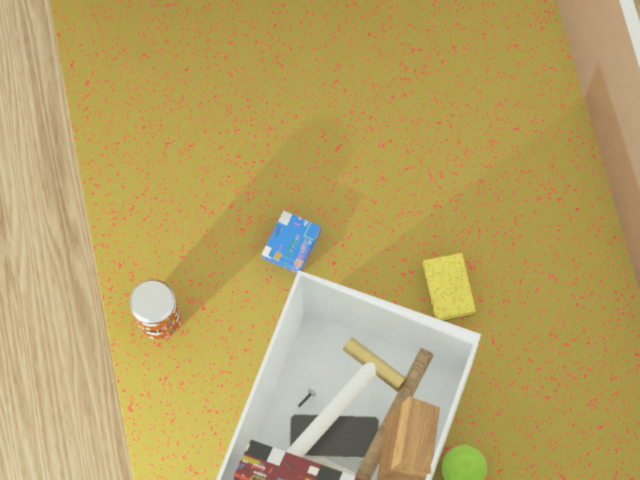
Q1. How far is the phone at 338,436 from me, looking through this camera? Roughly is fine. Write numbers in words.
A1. Nine feet

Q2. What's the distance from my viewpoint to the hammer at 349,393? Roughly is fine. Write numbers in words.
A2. Eight feet

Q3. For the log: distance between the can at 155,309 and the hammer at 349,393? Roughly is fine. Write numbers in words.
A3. One foot

